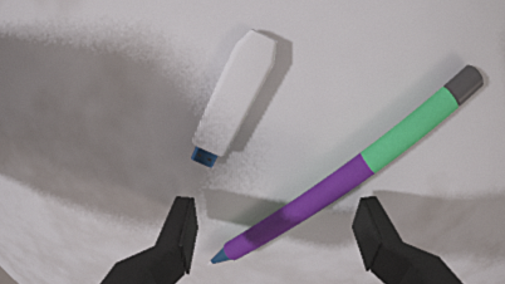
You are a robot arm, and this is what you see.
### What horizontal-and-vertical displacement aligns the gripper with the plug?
Left 0.6in; up 1.8in

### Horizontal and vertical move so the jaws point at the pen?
Right 1.0in; up 0.9in

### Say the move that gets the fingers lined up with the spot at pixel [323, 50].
Right 0.4in; up 2.3in

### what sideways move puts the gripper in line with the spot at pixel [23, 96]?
Left 4.0in

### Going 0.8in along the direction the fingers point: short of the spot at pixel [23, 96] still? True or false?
False

